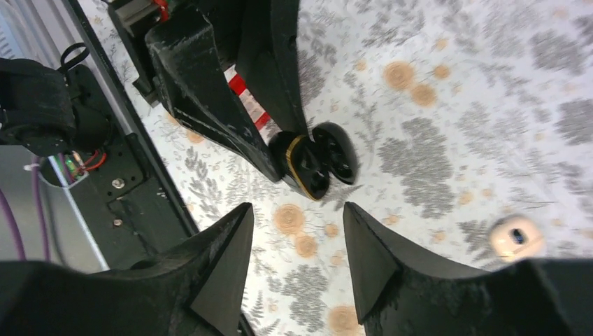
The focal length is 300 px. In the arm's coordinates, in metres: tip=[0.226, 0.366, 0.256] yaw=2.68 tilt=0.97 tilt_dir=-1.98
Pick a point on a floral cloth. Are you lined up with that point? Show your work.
Floral cloth: pixel (449, 80)
Spot straight below the gripper: (317, 203)
Gap right in the picture ≈ 0.176 m
Gap up in the picture ≈ 0.158 m
Picture right, in the arm's axes = (cos(yaw), sin(yaw)) = (cos(2.68), sin(2.68)) = (-0.895, 0.445)
Picture up, in the arm's axes = (-sin(yaw), cos(yaw)) = (-0.445, -0.895)
Move = gap right × picture right + gap up × picture up = 0.176 × (-0.895, 0.445) + 0.158 × (-0.445, -0.895) = (-0.228, -0.063) m
New position = tip + move = (0.226, 0.366) + (-0.228, -0.063) = (-0.002, 0.303) m
Length of the move = √((-0.228)² + (-0.063)²) = 0.237 m
Lined up (within 0.02 m)? 0.237 ≥ 0.02, so no
